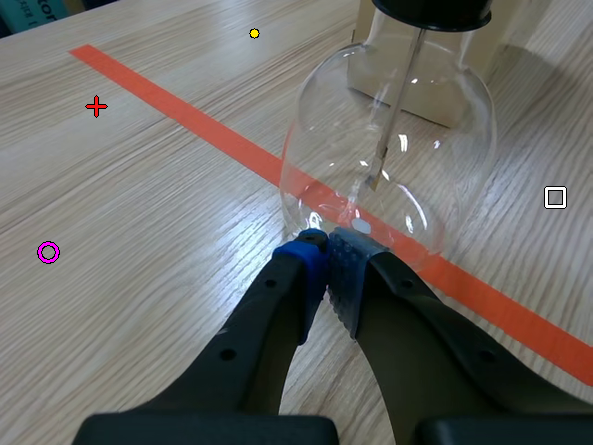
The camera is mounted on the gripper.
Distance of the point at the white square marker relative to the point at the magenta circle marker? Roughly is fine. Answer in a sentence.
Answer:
Between the point at the magenta circle marker and the point at the white square marker, the distance is 30 cm.
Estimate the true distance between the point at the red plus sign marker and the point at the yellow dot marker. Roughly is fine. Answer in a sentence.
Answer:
The point at the red plus sign marker and the point at the yellow dot marker sit about 16 cm from each other.
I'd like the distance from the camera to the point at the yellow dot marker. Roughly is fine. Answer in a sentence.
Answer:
The point at the yellow dot marker has a depth from the camera of 34 cm.
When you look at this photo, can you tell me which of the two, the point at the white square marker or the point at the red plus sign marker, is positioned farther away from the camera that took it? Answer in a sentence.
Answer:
As for the point at the white square marker and the point at the red plus sign marker, the farther away is the point at the red plus sign marker.
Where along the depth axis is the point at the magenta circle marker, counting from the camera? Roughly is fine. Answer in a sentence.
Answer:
The point at the magenta circle marker lies at roughly 19 cm from the camera.
